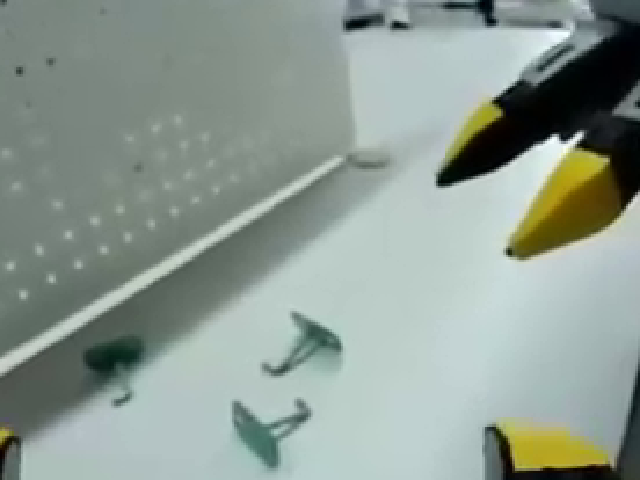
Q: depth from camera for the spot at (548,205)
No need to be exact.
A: Depth: 17 centimetres.
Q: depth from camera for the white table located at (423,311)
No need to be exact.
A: Depth: 35 centimetres.
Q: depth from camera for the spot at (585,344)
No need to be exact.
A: Depth: 29 centimetres.
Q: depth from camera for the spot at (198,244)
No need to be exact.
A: Depth: 45 centimetres.
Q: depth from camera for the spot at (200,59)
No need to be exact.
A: Depth: 40 centimetres.
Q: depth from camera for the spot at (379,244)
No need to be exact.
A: Depth: 43 centimetres.
